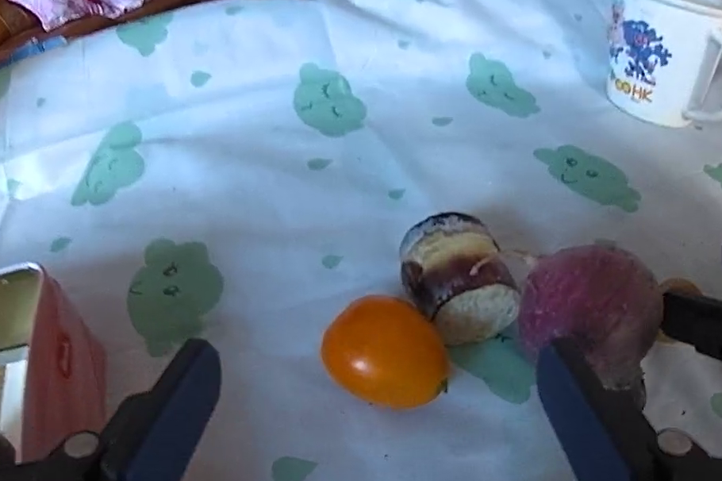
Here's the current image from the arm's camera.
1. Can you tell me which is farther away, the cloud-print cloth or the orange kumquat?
The cloud-print cloth
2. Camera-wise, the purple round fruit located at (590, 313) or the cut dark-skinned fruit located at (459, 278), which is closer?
The purple round fruit
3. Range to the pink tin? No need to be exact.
Approximately 5 inches
